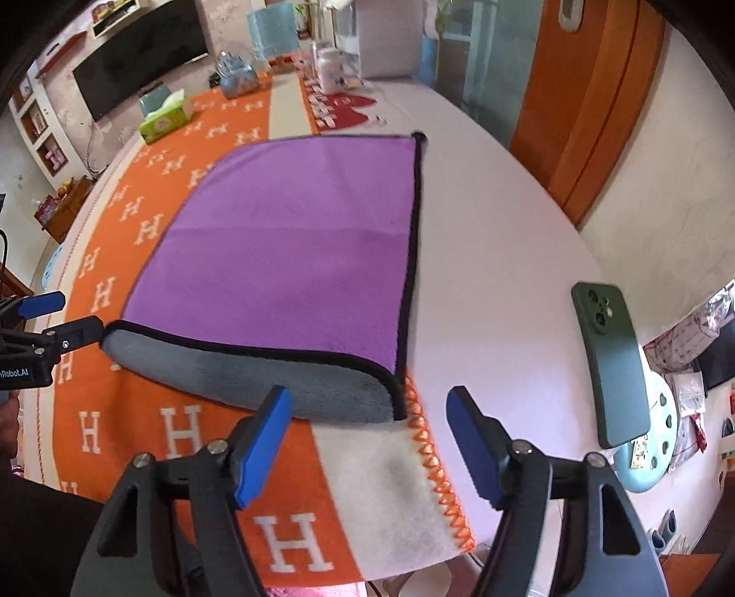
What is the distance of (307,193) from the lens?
0.273m

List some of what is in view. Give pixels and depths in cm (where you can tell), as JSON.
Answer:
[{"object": "white table", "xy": [496, 257], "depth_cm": 23.5}, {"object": "towel", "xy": [294, 257], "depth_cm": 23.5}, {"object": "green phone", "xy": [611, 368]}, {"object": "blue stool", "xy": [653, 441]}]

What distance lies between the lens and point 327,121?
1.206ft

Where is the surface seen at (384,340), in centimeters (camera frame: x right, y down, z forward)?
(1.1, 1.7, 19.6)

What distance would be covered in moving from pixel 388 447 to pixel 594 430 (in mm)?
172

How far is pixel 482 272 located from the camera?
8.99 inches

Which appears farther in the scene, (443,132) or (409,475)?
(443,132)

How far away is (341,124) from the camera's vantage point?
0.360 metres

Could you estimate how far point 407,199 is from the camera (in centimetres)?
26.5

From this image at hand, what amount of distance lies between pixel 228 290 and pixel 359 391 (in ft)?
0.478

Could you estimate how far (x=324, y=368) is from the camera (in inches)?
6.96

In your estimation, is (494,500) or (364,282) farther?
(364,282)

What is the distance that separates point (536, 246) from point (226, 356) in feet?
0.971

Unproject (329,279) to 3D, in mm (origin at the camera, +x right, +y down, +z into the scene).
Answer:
(-31, -29, 223)

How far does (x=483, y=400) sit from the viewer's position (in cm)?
18.1

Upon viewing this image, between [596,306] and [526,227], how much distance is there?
11.1cm

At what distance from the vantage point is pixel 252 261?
23.6 centimetres
